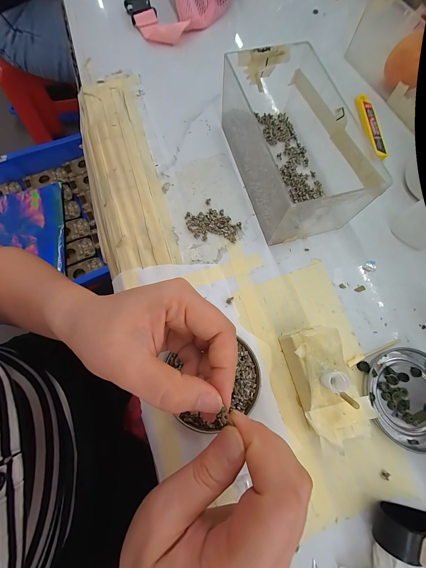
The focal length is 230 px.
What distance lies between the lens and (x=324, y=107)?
0.756 ft

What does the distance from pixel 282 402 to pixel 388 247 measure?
7.78 inches

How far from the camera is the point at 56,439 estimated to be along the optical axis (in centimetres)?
25.6

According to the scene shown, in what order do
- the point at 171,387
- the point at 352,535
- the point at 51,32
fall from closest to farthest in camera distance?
1. the point at 171,387
2. the point at 352,535
3. the point at 51,32

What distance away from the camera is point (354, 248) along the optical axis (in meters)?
0.247

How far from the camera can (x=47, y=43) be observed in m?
0.630

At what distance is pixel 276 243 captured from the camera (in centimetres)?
24.1

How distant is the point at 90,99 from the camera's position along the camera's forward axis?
0.295m

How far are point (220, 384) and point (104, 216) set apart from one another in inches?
8.13

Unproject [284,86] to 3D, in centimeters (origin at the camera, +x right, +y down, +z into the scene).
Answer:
(8.2, -22.4, 26.6)

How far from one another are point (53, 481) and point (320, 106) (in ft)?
1.534

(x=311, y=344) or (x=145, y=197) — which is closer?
(x=311, y=344)

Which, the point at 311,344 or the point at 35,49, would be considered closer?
the point at 311,344

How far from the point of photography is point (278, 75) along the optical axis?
0.253 metres

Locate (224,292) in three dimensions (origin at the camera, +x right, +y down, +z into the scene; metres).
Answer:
(0.011, 0.008, 0.226)

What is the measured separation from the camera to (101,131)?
0.897 feet

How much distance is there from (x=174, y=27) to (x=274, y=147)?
0.222 metres

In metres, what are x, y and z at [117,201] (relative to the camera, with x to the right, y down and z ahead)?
(-0.100, -0.086, 0.245)

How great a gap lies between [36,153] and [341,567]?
0.817 meters

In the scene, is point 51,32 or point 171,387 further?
point 51,32

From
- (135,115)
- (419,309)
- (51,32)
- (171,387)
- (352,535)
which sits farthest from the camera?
(51,32)

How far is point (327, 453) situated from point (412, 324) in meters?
0.150

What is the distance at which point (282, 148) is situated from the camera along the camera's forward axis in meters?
0.279
